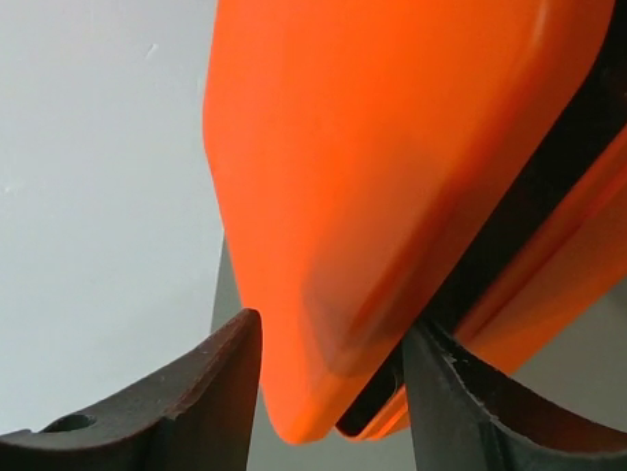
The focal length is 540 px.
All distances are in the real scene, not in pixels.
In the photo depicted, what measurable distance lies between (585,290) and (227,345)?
0.100 meters

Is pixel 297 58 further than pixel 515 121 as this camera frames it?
Yes

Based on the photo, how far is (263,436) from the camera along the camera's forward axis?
0.471m

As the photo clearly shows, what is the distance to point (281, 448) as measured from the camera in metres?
0.435

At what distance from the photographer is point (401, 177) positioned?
0.371 feet

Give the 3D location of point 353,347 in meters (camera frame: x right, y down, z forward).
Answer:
(0.011, 0.029, 0.138)

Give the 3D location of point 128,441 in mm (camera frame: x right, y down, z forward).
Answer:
(-21, 23, 60)

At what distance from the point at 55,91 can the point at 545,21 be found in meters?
0.336

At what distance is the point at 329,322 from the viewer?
14.6 centimetres

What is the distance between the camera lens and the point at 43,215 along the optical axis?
1.325 ft

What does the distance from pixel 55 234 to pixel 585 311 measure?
384 mm

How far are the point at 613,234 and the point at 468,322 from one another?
0.134 ft

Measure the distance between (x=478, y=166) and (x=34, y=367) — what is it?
53.0cm

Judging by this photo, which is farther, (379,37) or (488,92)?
(379,37)

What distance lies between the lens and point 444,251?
111 millimetres

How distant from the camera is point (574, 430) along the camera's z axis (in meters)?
0.068

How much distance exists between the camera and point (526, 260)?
12.1 centimetres

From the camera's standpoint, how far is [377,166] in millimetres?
122

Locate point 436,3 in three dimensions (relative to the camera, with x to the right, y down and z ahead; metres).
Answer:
(0.024, -0.044, 0.102)

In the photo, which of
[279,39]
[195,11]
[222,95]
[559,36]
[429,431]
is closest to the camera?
[559,36]

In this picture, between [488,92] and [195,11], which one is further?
[195,11]

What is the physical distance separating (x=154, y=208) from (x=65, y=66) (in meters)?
0.135

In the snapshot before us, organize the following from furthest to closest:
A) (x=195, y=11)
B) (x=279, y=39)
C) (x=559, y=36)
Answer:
1. (x=195, y=11)
2. (x=279, y=39)
3. (x=559, y=36)
